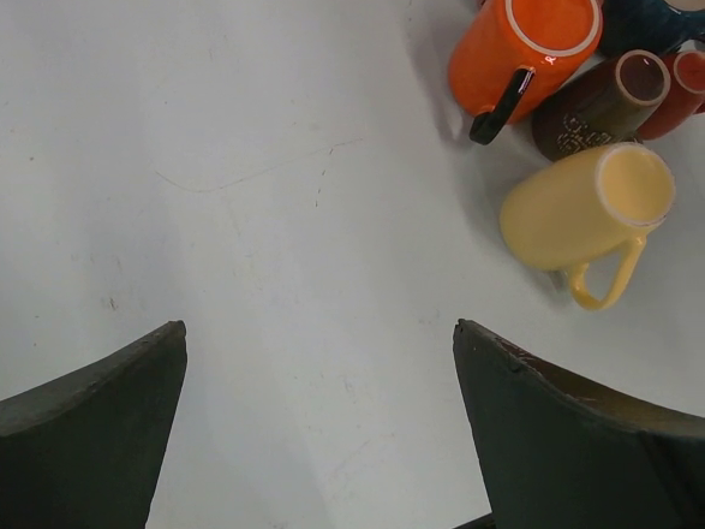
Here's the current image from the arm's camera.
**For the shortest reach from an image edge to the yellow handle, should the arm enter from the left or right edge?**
right

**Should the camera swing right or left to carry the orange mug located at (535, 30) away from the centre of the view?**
left

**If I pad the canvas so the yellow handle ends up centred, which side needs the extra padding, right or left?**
right

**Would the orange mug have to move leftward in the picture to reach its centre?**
yes

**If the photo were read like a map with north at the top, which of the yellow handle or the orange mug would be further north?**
the orange mug

